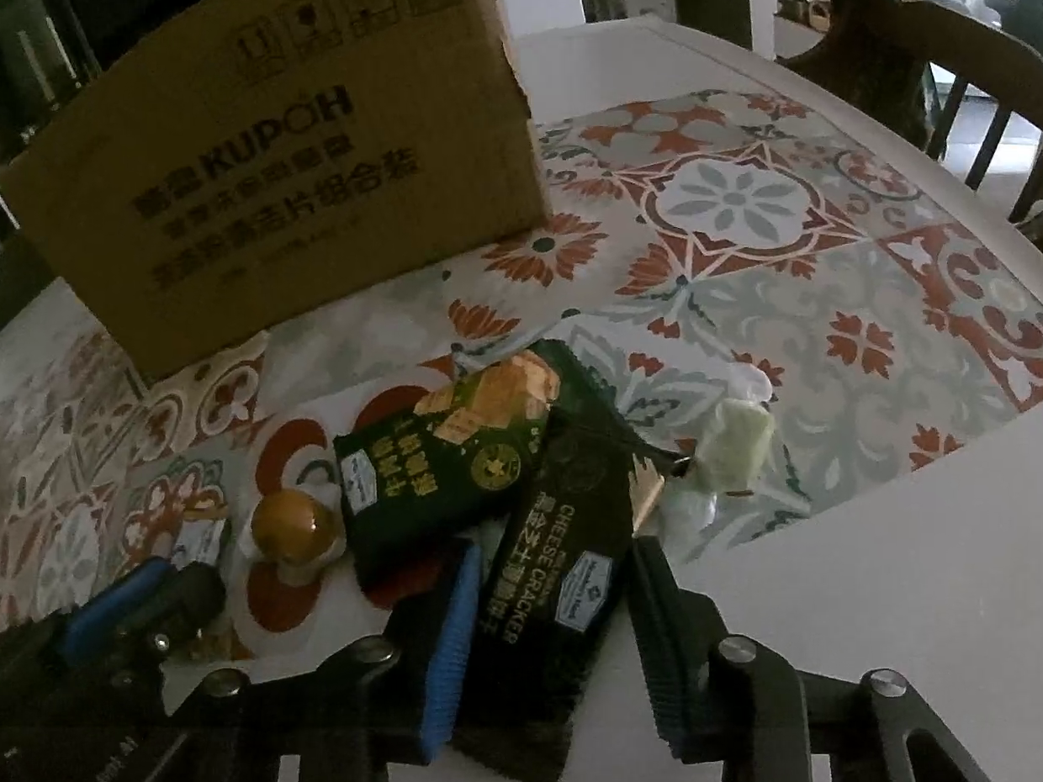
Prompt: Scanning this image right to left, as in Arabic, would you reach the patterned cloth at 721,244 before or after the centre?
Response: before

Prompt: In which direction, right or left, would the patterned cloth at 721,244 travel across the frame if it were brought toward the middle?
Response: left

